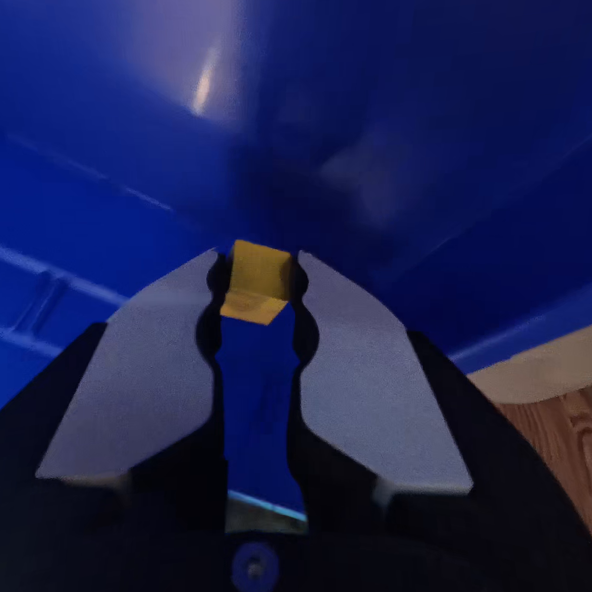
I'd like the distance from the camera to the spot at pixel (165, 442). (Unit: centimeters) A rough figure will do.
That's 7 centimeters.
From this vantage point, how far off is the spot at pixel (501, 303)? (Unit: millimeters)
It's roughly 137 millimeters from the lens.
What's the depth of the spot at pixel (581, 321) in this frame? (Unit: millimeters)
It's about 125 millimeters away.
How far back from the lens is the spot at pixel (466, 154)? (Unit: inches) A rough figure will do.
About 5 inches from the camera.
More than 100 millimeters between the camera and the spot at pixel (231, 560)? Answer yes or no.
no
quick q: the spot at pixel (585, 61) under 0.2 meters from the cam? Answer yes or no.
yes
